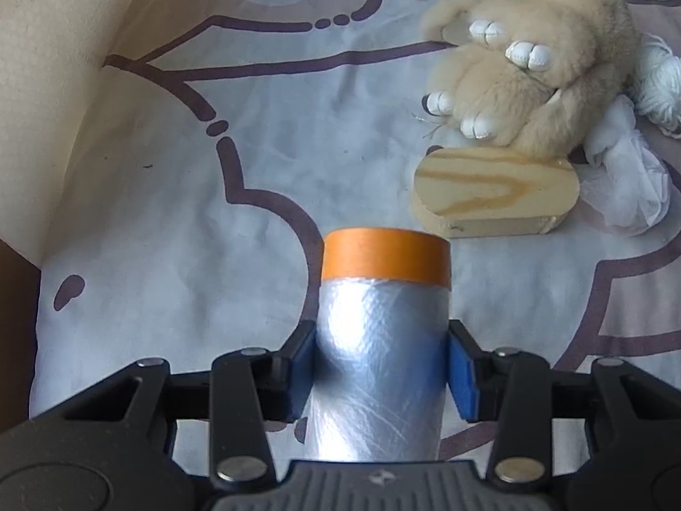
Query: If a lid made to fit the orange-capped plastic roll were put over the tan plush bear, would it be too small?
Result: Yes
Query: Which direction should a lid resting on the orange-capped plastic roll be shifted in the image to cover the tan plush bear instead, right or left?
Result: Right
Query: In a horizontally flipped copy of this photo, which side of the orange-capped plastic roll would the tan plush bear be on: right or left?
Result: Left
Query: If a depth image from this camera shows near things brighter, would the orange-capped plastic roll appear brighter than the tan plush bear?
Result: Yes
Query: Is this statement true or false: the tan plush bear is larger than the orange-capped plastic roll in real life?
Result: True
